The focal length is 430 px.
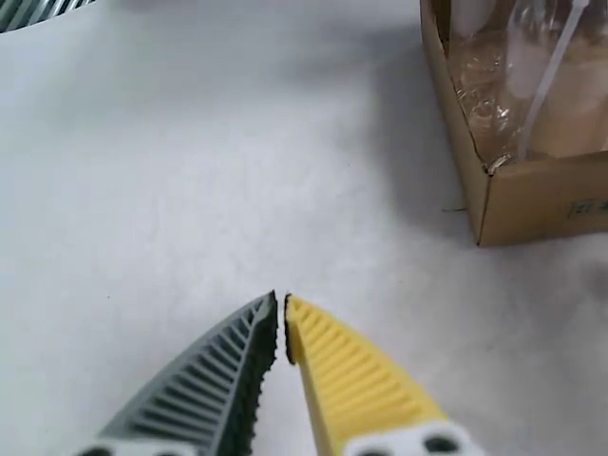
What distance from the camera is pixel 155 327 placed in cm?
20.3

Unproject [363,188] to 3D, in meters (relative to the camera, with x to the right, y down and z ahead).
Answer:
(0.029, -0.020, 0.212)

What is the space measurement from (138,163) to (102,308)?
91mm

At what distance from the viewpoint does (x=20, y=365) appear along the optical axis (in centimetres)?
21.0

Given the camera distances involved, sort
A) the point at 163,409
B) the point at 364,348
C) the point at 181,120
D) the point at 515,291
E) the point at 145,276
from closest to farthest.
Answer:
1. the point at 163,409
2. the point at 364,348
3. the point at 515,291
4. the point at 145,276
5. the point at 181,120

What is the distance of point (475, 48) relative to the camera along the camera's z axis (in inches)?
8.90

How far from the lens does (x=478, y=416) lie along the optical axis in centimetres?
15.3

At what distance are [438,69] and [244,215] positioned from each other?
11.9 centimetres

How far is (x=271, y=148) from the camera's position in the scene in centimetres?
24.1

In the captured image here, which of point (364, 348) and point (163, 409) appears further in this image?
point (364, 348)

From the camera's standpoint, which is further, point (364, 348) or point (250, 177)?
point (250, 177)

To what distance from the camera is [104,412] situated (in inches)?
7.40

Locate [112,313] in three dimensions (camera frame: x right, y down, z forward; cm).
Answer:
(-9.5, 4.1, 21.2)

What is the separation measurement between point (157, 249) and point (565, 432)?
193 millimetres

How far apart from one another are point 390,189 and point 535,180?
0.07 meters

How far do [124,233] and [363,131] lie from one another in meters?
0.14

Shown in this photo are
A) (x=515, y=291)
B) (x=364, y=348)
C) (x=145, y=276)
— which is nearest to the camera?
(x=364, y=348)

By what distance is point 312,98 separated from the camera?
25.2cm

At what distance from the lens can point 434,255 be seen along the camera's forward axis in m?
0.19

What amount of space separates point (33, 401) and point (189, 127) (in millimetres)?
167

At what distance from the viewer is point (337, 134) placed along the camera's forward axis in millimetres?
234

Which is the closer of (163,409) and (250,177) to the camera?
(163,409)

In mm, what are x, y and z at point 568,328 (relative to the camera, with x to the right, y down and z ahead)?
(98, 37, 160)
